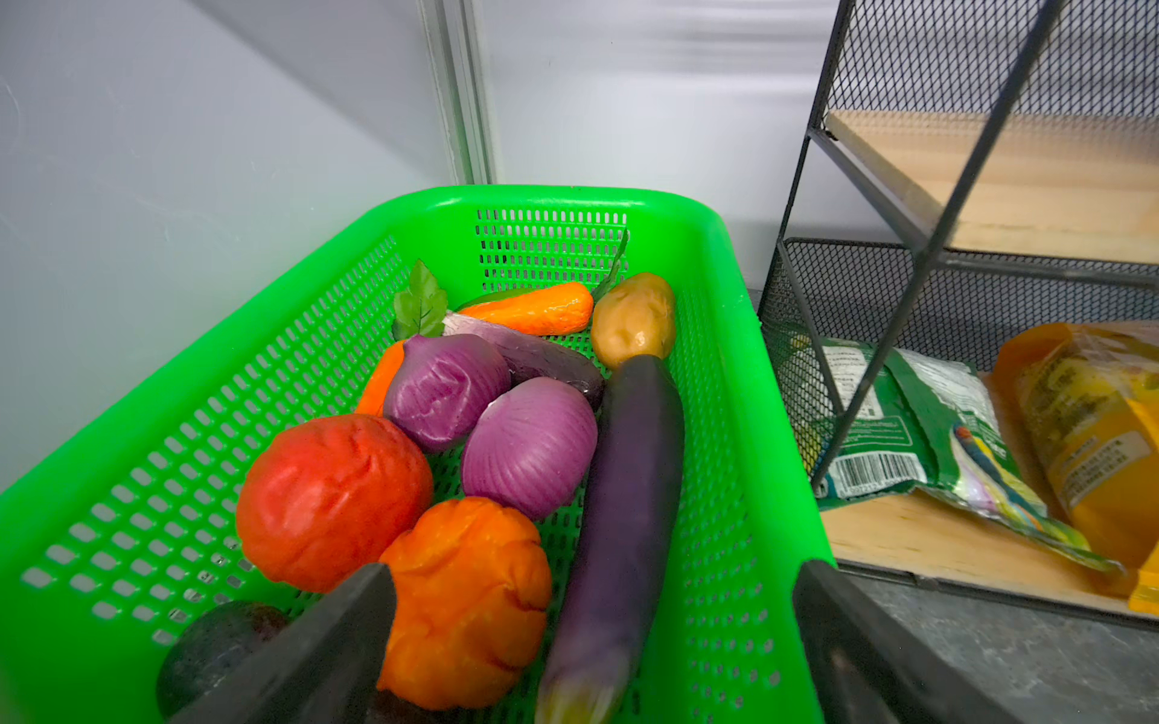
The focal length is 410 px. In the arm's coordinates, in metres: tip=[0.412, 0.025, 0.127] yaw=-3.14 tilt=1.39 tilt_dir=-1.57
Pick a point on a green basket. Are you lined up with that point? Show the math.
Green basket: at (122, 559)
Where the gripper would land, going straight down: (584, 698)
Offset right in the image ≈ -0.170 m
Offset up in the image ≈ 0.035 m
Image right, in the arm's axes = (cos(yaw), sin(yaw)) = (cos(-3.14), sin(-3.14)) = (-1.000, -0.002)
Image up, in the arm's axes = (-sin(yaw), cos(yaw)) = (0.002, -1.000)
Move = offset right × image right + offset up × image up = -0.170 × (-1.000, -0.002) + 0.035 × (0.002, -1.000) = (0.170, -0.035) m
Target = tip + move = (0.412, 0.025) + (0.170, -0.035) = (0.582, -0.010) m
Distance to move = √(0.170² + (-0.035)²) = 0.174 m
Lined up (within 0.02 m)? 0.174 ≥ 0.02, so no
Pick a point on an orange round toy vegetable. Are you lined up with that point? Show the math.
Orange round toy vegetable: at (340, 484)
Where the gripper would land, going straight down: (584, 698)
Offset right in the image ≈ -0.099 m
Offset up in the image ≈ 0.059 m
Image right, in the arm's axes = (cos(yaw), sin(yaw)) = (cos(-3.14), sin(-3.14)) = (-1.000, -0.002)
Image up, in the arm's axes = (-sin(yaw), cos(yaw)) = (0.002, -1.000)
Move = offset right × image right + offset up × image up = -0.099 × (-1.000, -0.002) + 0.059 × (0.002, -1.000) = (0.099, -0.059) m
Target = tip + move = (0.412, 0.025) + (0.099, -0.059) = (0.511, -0.034) m
Distance to move = √(0.099² + (-0.059)²) = 0.115 m
Lined up (within 0.02 m)? 0.115 ≥ 0.02, so no
